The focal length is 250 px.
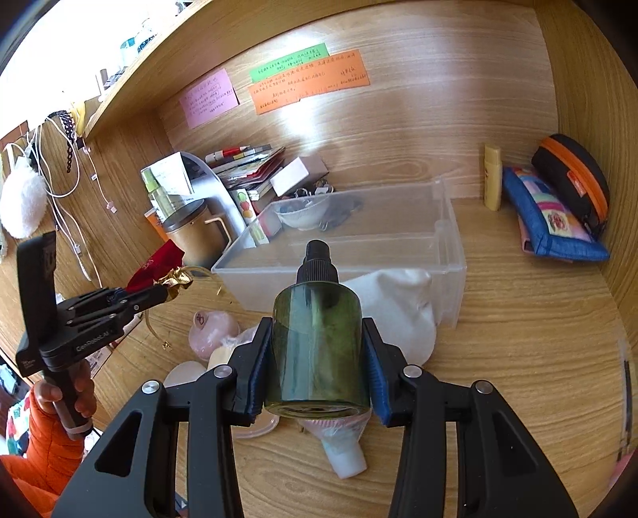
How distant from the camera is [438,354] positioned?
0.18 m

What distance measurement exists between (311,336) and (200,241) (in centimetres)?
33.1

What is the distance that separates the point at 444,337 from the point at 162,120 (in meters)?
0.65

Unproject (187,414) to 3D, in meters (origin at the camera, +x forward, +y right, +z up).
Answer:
(0.061, -0.041, -0.048)

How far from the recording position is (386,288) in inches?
6.26

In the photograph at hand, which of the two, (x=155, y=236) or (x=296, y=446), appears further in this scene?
(x=155, y=236)

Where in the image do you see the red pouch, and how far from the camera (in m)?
[154, 265], 0.222 m

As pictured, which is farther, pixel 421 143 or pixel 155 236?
pixel 155 236

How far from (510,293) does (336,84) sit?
36.0 centimetres

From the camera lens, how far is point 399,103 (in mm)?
289

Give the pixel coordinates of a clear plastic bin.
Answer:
(451, 255)

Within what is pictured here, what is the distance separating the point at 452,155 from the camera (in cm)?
30.9

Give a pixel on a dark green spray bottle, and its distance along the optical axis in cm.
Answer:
[317,339], 8.4 cm

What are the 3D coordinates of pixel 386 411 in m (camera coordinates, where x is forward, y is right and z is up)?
(0.063, 0.021, -0.044)

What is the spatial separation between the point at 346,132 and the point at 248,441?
1.371 ft

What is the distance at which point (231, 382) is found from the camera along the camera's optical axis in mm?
71

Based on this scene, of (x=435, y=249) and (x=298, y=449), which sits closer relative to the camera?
(x=298, y=449)

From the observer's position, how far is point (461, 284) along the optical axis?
0.16 meters

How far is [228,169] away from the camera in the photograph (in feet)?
1.24

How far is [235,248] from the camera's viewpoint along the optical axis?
289 mm
